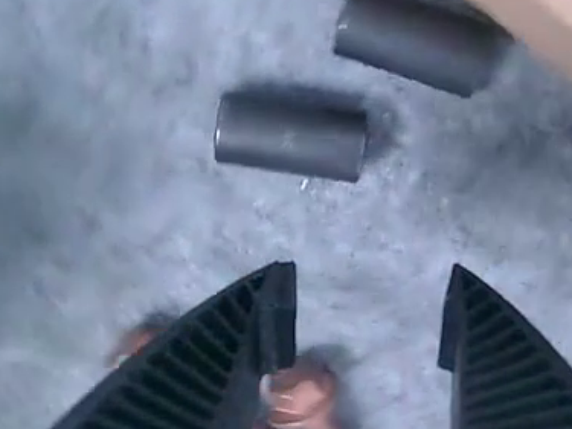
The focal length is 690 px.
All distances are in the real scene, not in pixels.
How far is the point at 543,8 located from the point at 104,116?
113 millimetres

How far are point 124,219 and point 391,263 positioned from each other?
0.230ft

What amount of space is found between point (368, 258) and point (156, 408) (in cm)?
9.6

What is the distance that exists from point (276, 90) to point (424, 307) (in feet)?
0.230

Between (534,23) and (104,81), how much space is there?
0.103 metres

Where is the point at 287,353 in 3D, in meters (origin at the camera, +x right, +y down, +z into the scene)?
(0.000, 0.023, 0.119)

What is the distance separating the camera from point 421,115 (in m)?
0.169

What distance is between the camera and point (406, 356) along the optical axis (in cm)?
18.9

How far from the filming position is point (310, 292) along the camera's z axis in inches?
7.29

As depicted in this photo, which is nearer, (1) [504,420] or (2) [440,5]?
(1) [504,420]

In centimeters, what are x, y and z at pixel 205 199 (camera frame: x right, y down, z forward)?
(-2.1, -0.4, 17.9)

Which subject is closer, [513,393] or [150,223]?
[513,393]

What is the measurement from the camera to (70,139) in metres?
0.177

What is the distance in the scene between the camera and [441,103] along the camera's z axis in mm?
168

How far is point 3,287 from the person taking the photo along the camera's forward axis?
0.190 m

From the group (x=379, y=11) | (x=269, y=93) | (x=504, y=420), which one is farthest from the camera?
(x=269, y=93)

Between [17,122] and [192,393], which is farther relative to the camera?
[17,122]

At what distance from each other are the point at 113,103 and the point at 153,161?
0.017m

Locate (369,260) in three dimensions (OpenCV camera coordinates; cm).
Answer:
(2.2, 1.2, 18.1)

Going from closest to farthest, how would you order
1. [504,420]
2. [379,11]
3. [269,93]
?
1. [504,420]
2. [379,11]
3. [269,93]

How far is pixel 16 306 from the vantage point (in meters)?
0.192

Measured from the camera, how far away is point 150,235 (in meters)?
0.183

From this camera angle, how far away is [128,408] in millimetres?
93
